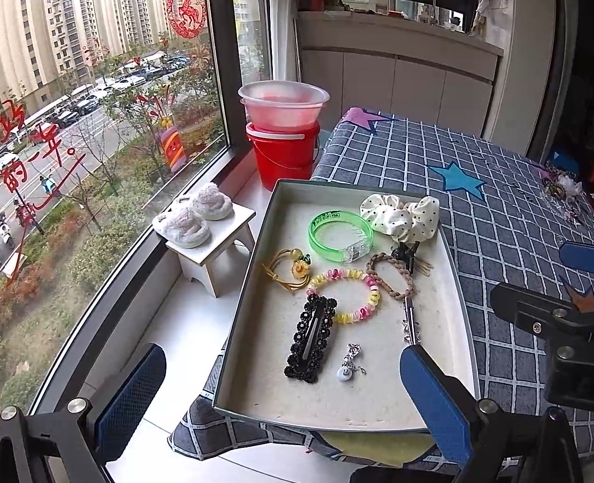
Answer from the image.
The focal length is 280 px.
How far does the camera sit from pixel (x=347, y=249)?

30.2 cm

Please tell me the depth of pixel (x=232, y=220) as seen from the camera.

93.8 cm

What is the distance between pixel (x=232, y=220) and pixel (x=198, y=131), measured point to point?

47.0 cm

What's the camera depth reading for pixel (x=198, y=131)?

108.6 cm

